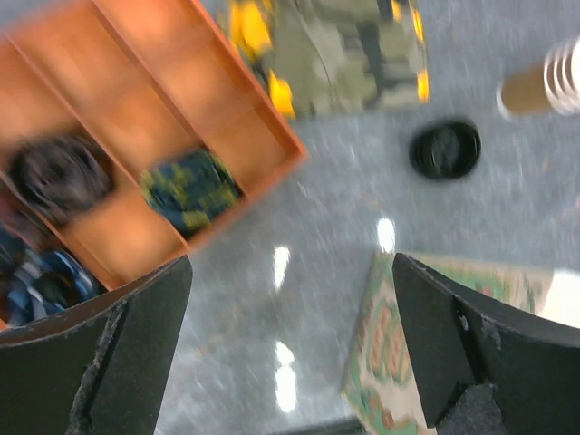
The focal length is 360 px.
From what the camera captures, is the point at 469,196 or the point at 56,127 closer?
the point at 56,127

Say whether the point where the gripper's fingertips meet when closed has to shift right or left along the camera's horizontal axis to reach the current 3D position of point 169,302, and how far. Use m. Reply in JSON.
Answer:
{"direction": "left", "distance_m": 0.042}

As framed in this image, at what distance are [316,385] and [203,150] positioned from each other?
13.32 inches

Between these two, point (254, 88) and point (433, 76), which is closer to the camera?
point (254, 88)

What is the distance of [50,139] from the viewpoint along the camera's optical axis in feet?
1.024

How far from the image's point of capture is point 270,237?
454 millimetres

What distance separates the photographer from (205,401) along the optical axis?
42.6 cm

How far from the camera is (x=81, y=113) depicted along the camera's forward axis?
0.347 m

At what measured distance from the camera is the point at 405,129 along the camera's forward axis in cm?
52.5

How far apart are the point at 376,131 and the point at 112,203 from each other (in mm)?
355

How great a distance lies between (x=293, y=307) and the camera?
1.526 ft

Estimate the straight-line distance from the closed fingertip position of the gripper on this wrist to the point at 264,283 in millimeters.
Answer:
311

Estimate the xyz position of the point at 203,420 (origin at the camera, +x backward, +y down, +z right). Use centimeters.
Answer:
(-42.6, 24.5, -11.1)

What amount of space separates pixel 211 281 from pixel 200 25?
0.297 m

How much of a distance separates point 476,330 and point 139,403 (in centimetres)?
9.2

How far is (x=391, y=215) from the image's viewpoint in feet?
1.695

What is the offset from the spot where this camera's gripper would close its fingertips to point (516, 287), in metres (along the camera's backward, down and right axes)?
(-0.122, 0.035, 0.172)

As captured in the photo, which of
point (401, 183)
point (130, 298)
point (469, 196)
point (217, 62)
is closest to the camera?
point (130, 298)

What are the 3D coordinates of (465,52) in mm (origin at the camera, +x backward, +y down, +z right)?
(-565, -268, 274)

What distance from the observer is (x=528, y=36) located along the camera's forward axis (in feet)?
2.019

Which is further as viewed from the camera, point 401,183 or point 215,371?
point 401,183

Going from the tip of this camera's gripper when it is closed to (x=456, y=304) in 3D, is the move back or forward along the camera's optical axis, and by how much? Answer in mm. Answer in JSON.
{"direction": "back", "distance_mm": 57}

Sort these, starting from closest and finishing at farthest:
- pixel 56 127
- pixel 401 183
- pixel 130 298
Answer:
1. pixel 130 298
2. pixel 56 127
3. pixel 401 183

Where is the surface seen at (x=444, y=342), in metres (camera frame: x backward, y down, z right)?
(-0.098, 0.034, 0.042)

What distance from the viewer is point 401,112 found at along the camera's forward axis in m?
0.523

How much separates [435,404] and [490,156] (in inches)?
22.74

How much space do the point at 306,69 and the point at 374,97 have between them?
0.103 meters
